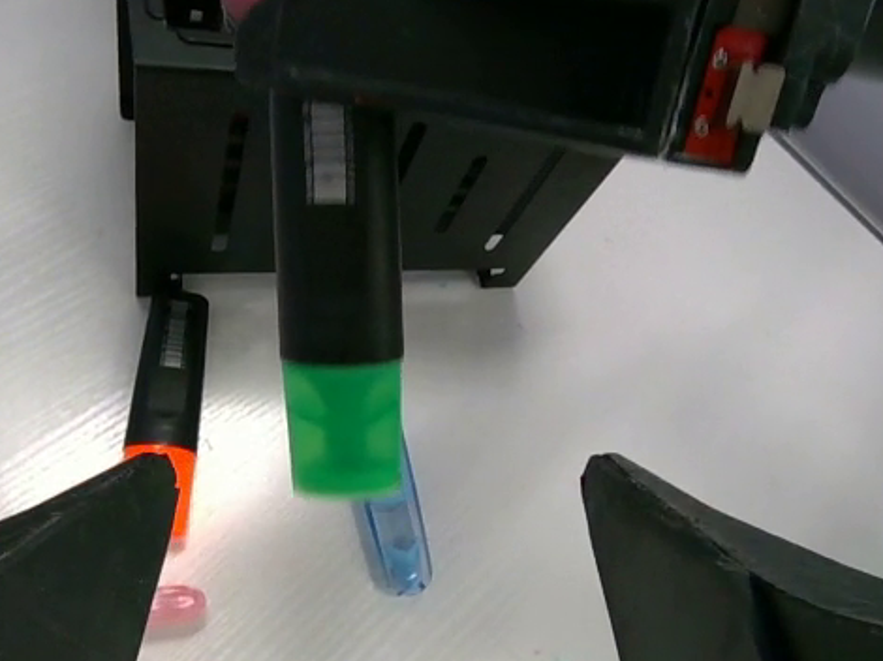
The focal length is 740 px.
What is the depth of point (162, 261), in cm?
29.7
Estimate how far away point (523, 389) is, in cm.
36.4
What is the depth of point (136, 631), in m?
0.13
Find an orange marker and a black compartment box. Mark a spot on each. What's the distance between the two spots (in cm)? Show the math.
Orange marker: at (168, 391), depth ≈ 28.9 cm
Black compartment box: at (489, 198), depth ≈ 30.6 cm
Offset in the image plane ≈ 15.1 cm
Depth offset = 30.6 - 28.9 = 1.7 cm
Straight-line distance = √(offset in the image plane² + depth offset²) = √(15.1² + 1.7²) = 15.2 cm
